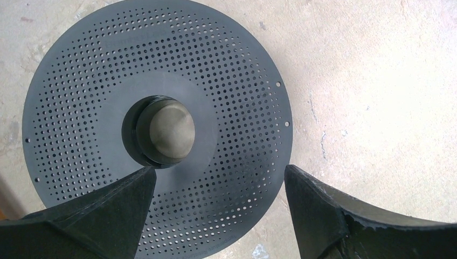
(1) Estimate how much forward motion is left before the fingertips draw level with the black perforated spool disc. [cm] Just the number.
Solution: 7.7
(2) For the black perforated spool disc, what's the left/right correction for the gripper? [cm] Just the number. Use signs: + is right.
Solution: -5.2
